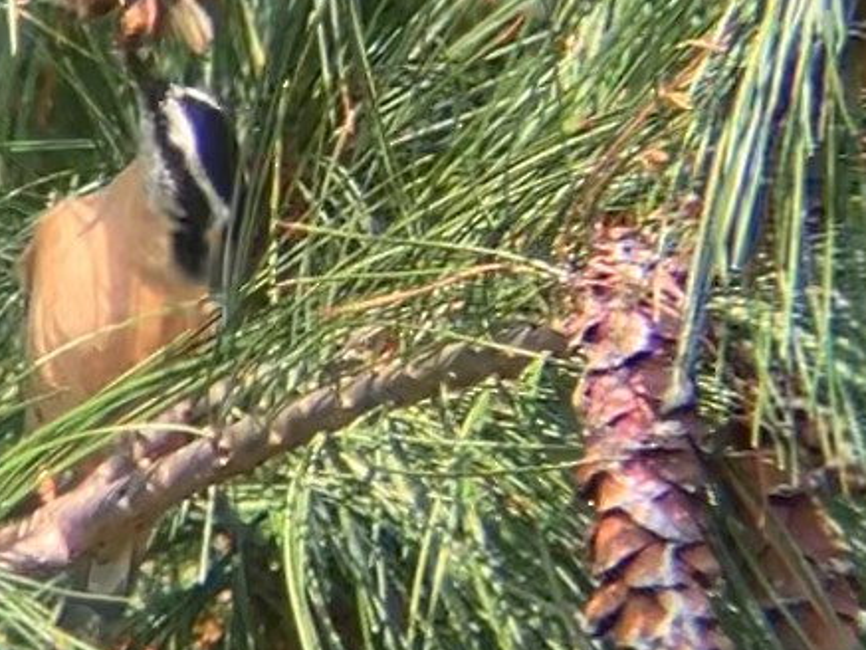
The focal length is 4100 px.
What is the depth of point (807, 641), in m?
0.805
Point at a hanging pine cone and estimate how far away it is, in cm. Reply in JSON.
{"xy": [645, 494], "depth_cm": 75.5}
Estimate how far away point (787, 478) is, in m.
0.789
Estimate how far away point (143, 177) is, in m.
0.965
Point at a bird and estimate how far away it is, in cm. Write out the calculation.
Pixel: (131, 278)
Opposite edges: (80, 603), (183, 88)
Size in the image = √((183 − 80)² + (603 − 88)²) = 525 px
Actual size ≈ 12.7 cm
Distance = focal length × actual size ÷ size in the image = 4100 × 12.7 ÷ 525 = 99.2 cm
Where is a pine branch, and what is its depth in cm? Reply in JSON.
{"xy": [236, 450], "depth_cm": 82.0}
